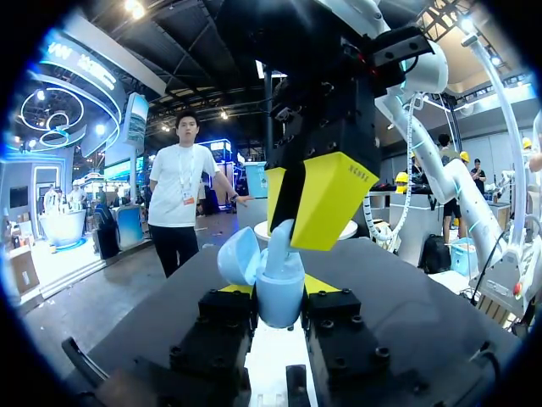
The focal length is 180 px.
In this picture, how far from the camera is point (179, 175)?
1.042 metres

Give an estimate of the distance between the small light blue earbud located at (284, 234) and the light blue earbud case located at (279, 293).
0.029 metres

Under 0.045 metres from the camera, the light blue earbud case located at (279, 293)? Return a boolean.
False

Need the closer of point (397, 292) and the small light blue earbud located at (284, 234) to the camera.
The small light blue earbud located at (284, 234)

